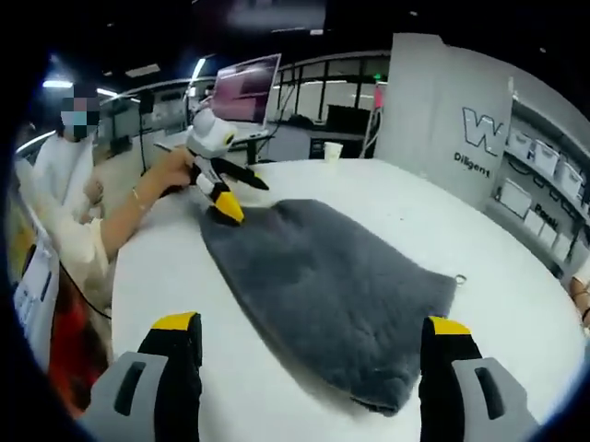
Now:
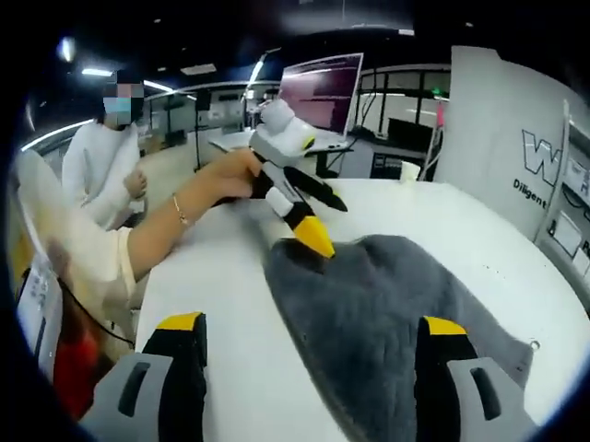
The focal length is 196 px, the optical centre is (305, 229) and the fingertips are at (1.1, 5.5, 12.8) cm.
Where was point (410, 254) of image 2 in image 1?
[316, 211]
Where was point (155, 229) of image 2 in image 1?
[119, 218]
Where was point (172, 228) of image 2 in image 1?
[133, 215]
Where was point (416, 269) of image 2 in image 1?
[320, 221]
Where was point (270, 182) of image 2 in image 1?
[199, 170]
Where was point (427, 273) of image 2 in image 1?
[331, 224]
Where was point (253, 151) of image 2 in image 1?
[189, 148]
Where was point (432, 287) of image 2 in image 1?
[336, 234]
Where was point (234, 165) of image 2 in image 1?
[176, 160]
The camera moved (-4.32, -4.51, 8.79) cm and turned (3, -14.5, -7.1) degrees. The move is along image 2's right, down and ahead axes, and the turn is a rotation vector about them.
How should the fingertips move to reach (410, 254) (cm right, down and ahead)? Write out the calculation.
In image 1: (316, 211)
Lens distortion: too large to triangulate
Estimated depth ~ 27.9 cm
Right of the camera ~ 16.8 cm
Down from the camera ~ 4.0 cm
From the fingertips = (right, down, depth) - fingertips = (16.8, 4.0, 27.9) - (1.1, 5.5, 12.8) = (15.7, -1.5, 15.1) cm
Would closing now pinch that exact spot? no
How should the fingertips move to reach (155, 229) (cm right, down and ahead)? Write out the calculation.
In image 1: (119, 218)
Lens distortion: too large to triangulate
Estimated depth ~ 22.1 cm
Right of the camera ~ -21.7 cm
Down from the camera ~ 0.0 cm
From the fingertips = (right, down, depth) - fingertips = (-21.7, 0.0, 22.1) - (1.1, 5.5, 12.8) = (-22.8, -5.5, 9.3) cm
Would closing now pinch that exact spot? no
